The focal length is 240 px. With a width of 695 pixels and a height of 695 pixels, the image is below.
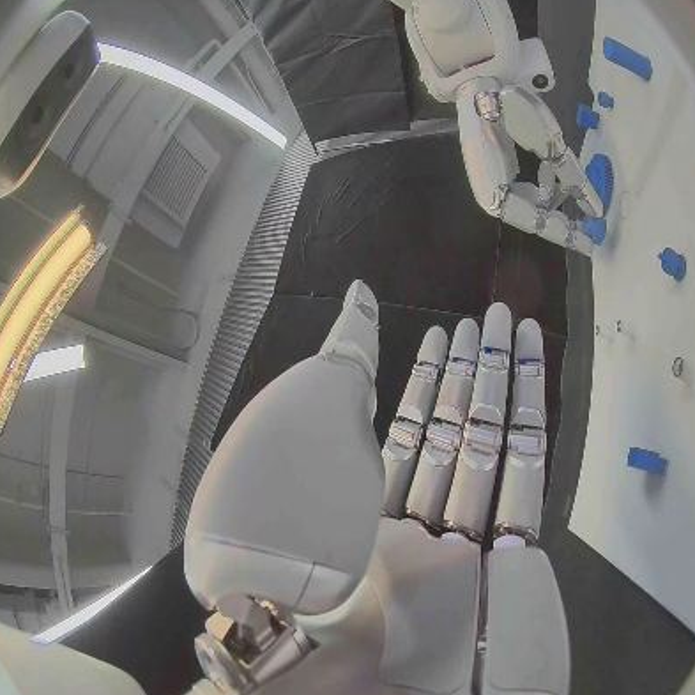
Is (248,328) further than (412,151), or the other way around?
(248,328)

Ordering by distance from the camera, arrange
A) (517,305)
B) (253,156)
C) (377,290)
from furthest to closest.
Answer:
(253,156)
(377,290)
(517,305)

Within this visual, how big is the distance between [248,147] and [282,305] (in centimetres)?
163.4

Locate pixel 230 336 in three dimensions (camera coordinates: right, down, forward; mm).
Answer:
(-711, -63, 1366)

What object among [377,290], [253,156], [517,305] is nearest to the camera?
[517,305]

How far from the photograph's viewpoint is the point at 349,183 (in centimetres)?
117.2

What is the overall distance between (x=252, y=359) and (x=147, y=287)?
1195 mm

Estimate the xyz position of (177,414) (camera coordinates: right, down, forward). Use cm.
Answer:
(-120.7, 35.2, 142.1)

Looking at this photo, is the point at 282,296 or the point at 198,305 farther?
the point at 198,305

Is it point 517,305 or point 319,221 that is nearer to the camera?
point 517,305

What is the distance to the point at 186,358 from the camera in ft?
5.009

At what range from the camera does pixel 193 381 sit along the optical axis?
1.426m

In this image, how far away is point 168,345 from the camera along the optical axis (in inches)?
61.32

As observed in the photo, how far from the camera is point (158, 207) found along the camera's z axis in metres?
1.457

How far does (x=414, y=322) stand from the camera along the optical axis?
0.822 m

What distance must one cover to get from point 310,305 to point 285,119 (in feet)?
5.584

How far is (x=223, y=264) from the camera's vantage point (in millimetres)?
1588

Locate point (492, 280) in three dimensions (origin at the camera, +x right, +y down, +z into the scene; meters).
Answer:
(0.480, -0.190, 0.705)

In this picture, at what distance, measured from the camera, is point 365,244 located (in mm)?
1014

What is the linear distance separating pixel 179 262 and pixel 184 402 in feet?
3.052

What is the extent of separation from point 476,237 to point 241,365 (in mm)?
1186

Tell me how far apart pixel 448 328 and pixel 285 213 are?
1155mm

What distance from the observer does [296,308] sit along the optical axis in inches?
44.30
